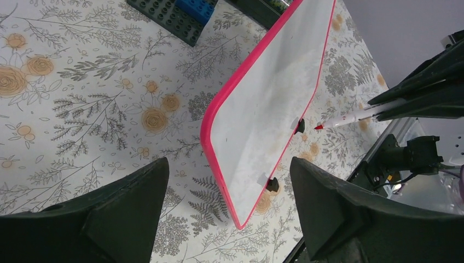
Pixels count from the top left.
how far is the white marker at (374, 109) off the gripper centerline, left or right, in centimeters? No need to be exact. right: 12 centimeters
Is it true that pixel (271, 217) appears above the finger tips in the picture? no
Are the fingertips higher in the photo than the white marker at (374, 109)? no
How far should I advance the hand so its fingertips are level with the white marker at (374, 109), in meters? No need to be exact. about 0.06 meters
